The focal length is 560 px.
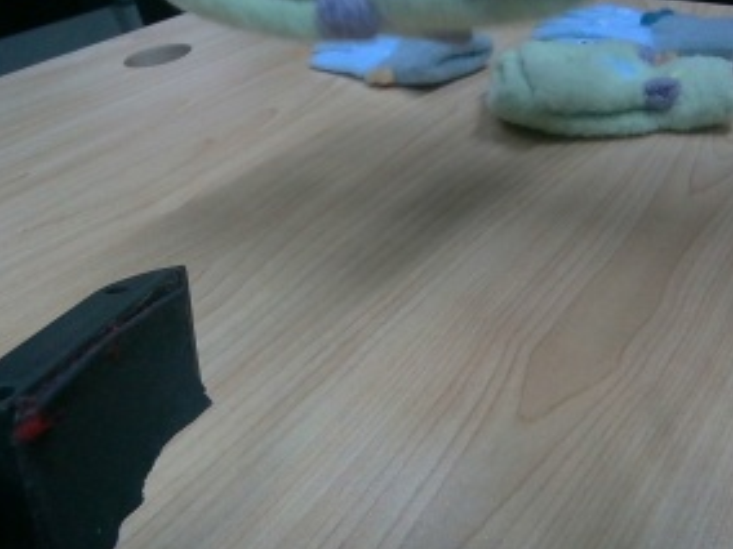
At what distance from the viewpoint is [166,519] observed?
0.141 meters

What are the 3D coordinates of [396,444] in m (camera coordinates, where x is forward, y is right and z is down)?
(0.146, 0.008, 0.044)

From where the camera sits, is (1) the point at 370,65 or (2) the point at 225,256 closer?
(2) the point at 225,256

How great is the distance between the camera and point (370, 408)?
15.6cm

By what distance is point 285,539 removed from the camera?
132 mm

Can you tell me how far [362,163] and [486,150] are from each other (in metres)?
0.058

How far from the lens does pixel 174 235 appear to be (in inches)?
9.42

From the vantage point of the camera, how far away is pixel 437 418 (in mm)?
149

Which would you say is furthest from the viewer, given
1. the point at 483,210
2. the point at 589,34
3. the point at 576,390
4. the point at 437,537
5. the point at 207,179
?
the point at 589,34

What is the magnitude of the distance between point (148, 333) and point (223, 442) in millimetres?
92

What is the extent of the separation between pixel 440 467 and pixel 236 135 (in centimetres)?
22.6

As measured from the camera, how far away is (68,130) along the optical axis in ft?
1.136

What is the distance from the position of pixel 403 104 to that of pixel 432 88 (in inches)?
0.94

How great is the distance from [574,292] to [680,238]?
0.049 m

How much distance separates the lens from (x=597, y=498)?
0.412 feet

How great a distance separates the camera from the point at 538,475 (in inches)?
5.21

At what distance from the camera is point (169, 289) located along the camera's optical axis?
7.6 centimetres

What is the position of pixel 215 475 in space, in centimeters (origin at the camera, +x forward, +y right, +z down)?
(14.8, -3.8, 5.2)

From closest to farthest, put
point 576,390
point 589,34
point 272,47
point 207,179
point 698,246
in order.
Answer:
point 576,390 → point 698,246 → point 207,179 → point 589,34 → point 272,47

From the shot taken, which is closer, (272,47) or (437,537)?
(437,537)

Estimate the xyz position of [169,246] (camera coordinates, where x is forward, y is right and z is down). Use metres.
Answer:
(0.233, -0.079, -0.011)

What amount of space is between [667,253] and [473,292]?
0.069 metres

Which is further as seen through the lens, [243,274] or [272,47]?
[272,47]
